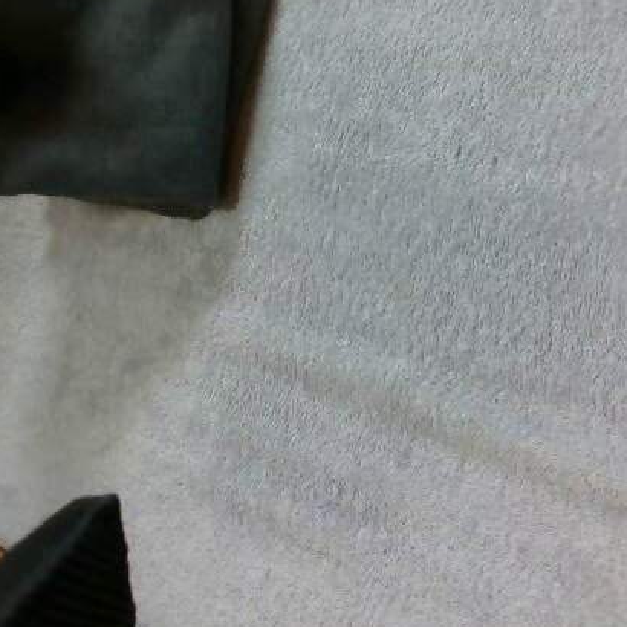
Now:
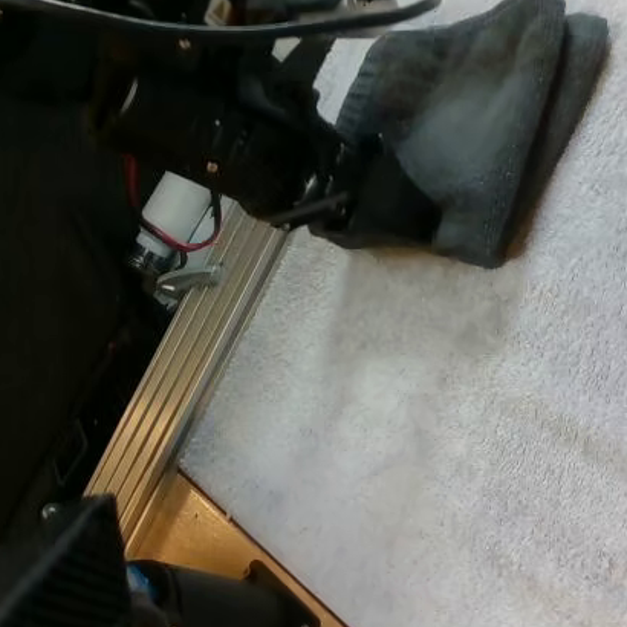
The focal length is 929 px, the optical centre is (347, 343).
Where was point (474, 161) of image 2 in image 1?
[162, 110]
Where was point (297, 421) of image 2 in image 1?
[20, 408]
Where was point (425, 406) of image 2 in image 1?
[150, 368]
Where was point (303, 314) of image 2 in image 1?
[12, 294]
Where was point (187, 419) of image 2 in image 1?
out of view
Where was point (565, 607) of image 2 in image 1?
[304, 540]
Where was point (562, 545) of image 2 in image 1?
[295, 480]
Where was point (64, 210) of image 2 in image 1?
out of view
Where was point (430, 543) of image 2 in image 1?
[171, 506]
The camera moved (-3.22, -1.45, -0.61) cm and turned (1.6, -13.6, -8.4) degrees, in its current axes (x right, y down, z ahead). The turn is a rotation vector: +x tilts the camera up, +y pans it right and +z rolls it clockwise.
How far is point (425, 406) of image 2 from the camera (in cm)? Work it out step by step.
Match in image 1: (150, 368)
Lens distortion: small
Without the rotation = (150, 368) rotated by (-1.6, 13.6, 8.4) degrees = (369, 381)
Shift in x = 369 - 425 = -56 px
Pixels from centre = 369 - 347 = 22 px
Depth = (focal length × move right - pixels from centre × move ahead) / shift = (929 × (-3.22) - 22 × (-0.61)) / (-56) = (-2991.38 - (-13.42)) / (-56) = -2977.96 / (-56) = 53.2 cm
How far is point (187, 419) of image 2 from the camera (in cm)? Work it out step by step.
Match in image 1: out of view, so can't triangulate
Depth by eye ≈ 69.5 cm
